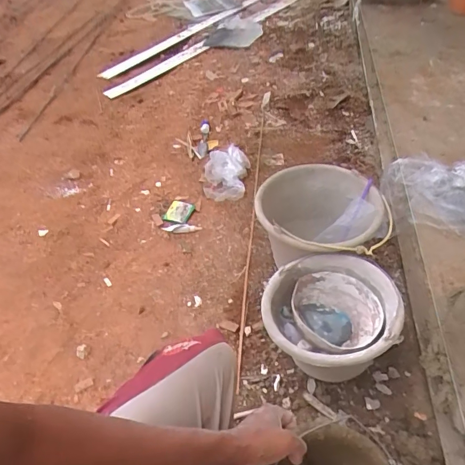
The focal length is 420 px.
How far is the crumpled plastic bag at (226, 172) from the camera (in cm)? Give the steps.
Edges: (231, 143), (231, 200)
Actual size ≈ 17.8 cm
Size in pixels = 200 - 143 = 57 px
Distance = focal length * actual size / size in pixels = 420 * 17.8 / 57 = 131.2 cm
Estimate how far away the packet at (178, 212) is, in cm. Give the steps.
Edges: (166, 211), (194, 211)
Actual size ≈ 8.4 cm
Size in pixels = 194 - 166 = 28 px
Distance = focal length * actual size / size in pixels = 420 * 8.4 / 28 = 126.0 cm
